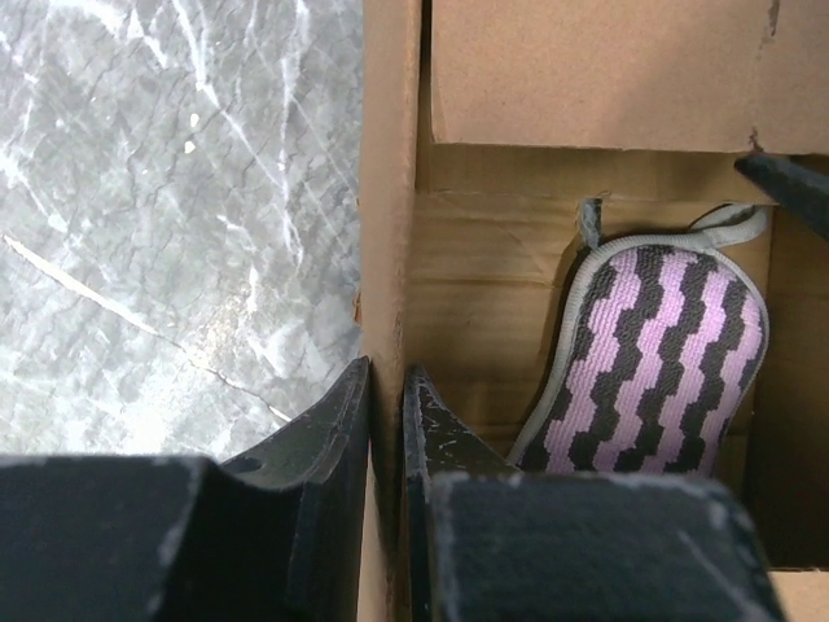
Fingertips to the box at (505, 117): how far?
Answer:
Approx. 3.0 in
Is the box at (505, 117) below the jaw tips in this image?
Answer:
No
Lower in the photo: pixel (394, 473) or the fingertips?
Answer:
Pixel (394, 473)
